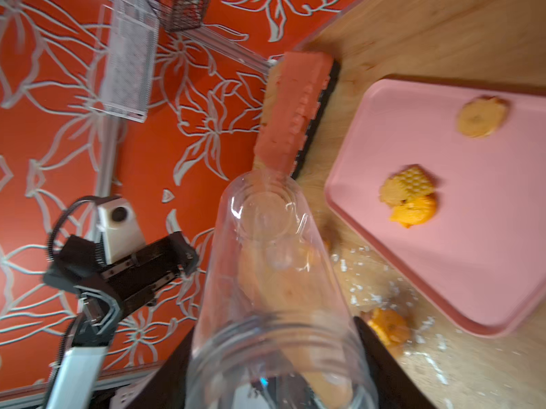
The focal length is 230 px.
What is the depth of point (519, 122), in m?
0.232
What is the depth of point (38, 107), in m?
0.561
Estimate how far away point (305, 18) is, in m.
0.576
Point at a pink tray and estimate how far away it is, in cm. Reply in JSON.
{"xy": [525, 186], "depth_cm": 22.3}
